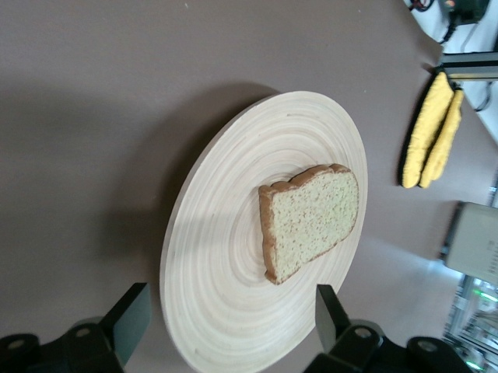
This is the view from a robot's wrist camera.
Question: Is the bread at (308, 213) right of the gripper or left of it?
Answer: right

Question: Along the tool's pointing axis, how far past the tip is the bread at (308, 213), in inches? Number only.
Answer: 7.1

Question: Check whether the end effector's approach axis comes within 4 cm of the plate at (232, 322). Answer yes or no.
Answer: no

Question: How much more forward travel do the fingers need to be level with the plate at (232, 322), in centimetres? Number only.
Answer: 14.3

